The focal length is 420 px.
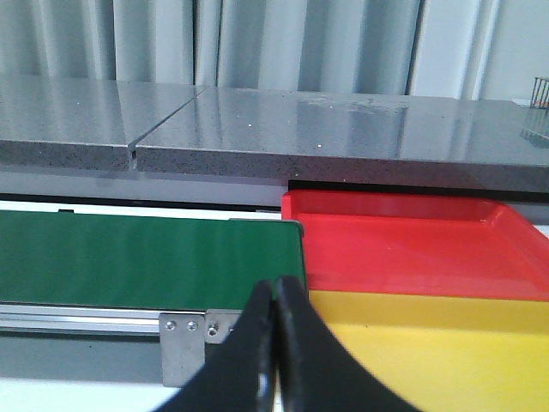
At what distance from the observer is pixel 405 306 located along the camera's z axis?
0.40 metres

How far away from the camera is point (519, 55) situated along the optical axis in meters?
1.15

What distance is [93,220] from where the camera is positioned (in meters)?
0.43

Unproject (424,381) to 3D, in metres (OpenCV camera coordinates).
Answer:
(0.121, 0.147, 0.338)

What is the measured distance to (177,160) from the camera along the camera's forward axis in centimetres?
60.0

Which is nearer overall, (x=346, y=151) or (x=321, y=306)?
(x=321, y=306)

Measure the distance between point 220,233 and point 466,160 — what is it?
0.38m

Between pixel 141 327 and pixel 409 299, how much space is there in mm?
239

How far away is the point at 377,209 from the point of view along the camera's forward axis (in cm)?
61.7

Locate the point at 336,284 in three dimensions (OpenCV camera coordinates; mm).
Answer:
(62, 85, 406)

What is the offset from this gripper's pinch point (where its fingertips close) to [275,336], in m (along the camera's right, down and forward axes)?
(-0.002, -0.004, -0.031)

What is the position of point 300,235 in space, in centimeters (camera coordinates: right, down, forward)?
(2.9, 4.0, 42.5)

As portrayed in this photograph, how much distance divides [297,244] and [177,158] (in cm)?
27.0

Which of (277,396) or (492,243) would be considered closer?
(277,396)

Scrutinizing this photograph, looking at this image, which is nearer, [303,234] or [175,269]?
[175,269]

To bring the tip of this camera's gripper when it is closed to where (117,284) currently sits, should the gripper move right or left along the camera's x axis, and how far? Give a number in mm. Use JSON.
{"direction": "left", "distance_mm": 124}

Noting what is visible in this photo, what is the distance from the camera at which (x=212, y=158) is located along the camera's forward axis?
0.60 m

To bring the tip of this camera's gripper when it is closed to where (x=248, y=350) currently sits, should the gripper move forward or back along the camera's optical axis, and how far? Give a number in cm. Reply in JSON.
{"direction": "back", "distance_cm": 3.9}

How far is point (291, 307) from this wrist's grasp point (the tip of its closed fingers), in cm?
2.4

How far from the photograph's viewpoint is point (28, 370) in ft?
1.11

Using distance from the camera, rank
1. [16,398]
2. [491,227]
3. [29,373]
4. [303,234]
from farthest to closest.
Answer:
[491,227] → [303,234] → [29,373] → [16,398]

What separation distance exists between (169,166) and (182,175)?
23 millimetres

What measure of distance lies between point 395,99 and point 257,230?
31.72 inches

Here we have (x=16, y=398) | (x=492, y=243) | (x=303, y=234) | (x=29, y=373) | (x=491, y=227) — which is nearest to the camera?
(x=16, y=398)

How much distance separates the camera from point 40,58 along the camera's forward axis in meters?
1.23

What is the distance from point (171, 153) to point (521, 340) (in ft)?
1.52

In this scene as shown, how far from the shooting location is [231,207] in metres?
0.64
